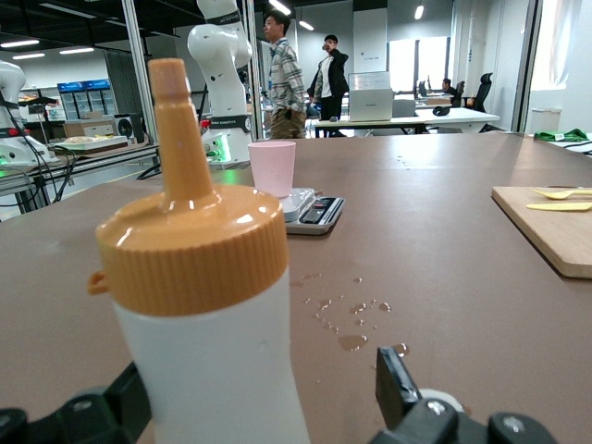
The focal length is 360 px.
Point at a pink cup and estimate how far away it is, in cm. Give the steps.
Pixel: (272, 157)
Edges: (252, 169), (293, 169)
Apparent size = 293 - 252 = 41 px
Physical size ≈ 6.6 cm
Distance from the camera = focal length · physical size / apparent size = 360 · 6.6 / 41 = 58.0 cm
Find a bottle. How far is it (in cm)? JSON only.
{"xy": [194, 275], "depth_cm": 9.0}
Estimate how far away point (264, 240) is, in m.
0.099
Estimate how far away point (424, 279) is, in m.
0.381
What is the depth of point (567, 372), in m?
0.248
